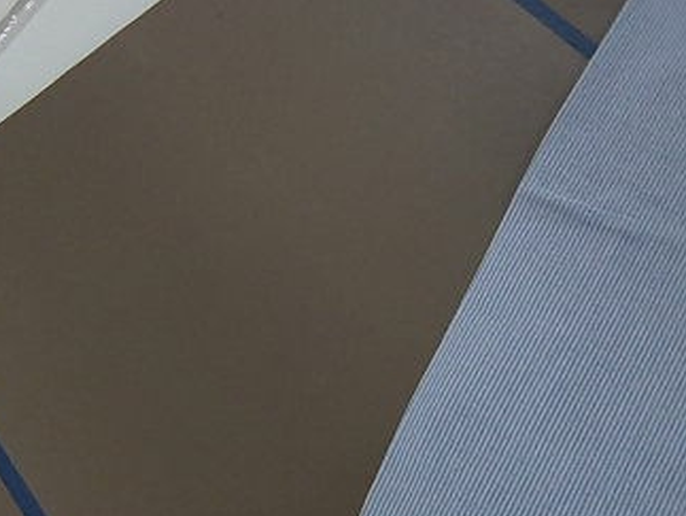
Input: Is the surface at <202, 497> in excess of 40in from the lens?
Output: no
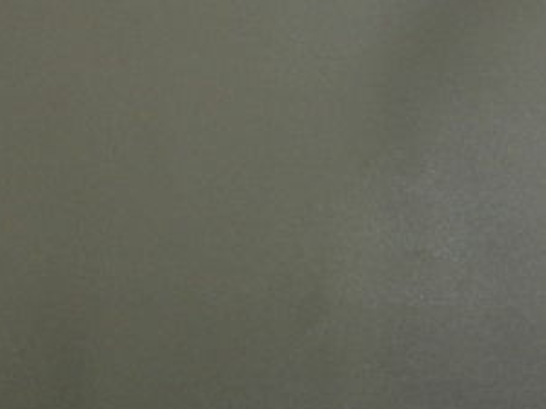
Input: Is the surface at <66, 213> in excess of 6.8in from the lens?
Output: yes
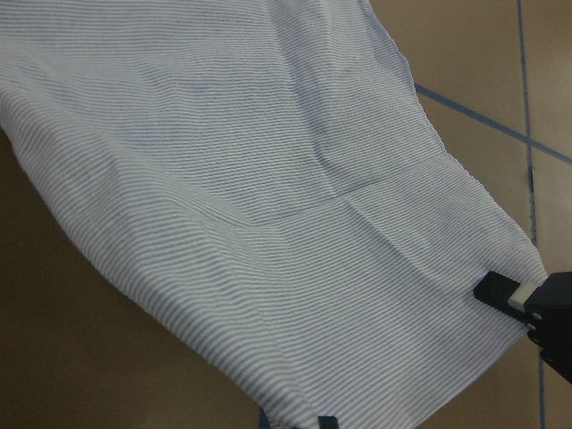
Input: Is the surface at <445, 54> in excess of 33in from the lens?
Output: no
